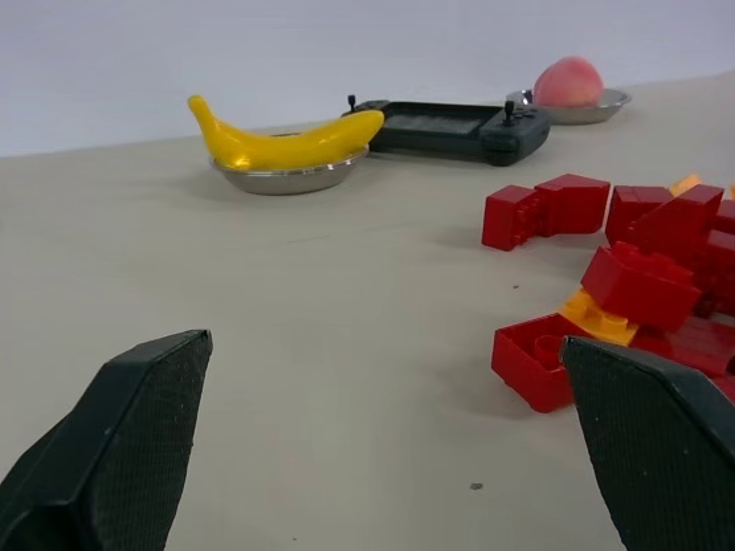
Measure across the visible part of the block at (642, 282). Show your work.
Physical span ≈ 2.9 cm
Edges: (627, 319), (655, 254)
Span in pixels = √((655 − 627)² + (319 − 254)²) = 71 px
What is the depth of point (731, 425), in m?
0.065
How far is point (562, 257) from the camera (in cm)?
30.8
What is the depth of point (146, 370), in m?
0.074
